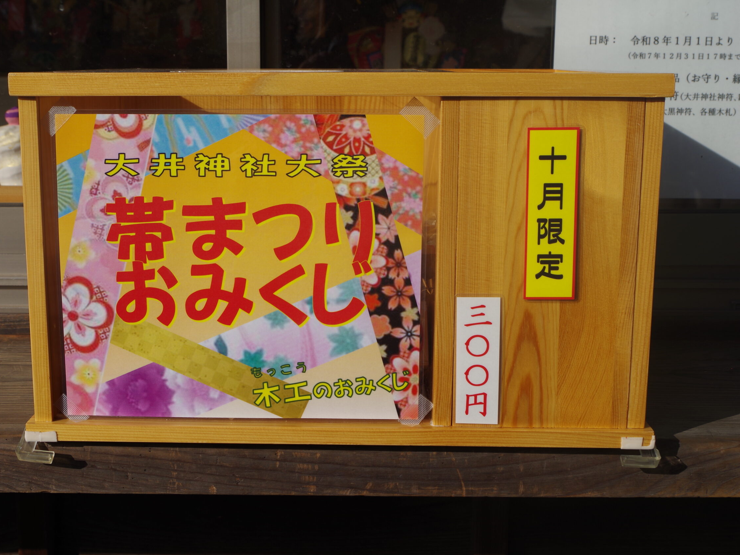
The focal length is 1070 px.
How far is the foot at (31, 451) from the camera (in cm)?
76.1
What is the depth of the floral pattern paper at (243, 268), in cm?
74.0
